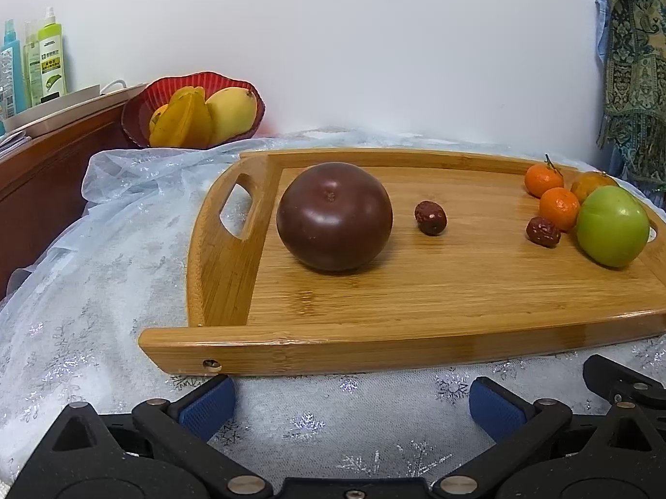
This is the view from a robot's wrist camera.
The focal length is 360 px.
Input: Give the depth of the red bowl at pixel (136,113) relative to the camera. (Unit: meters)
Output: 0.422 meters
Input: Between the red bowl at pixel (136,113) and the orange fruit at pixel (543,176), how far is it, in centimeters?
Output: 54.5 centimeters
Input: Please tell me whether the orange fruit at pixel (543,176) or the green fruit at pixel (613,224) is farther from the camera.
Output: The orange fruit
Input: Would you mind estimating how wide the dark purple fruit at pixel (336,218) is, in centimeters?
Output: 6.2 centimeters
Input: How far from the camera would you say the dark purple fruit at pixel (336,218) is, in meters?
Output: 0.180 meters
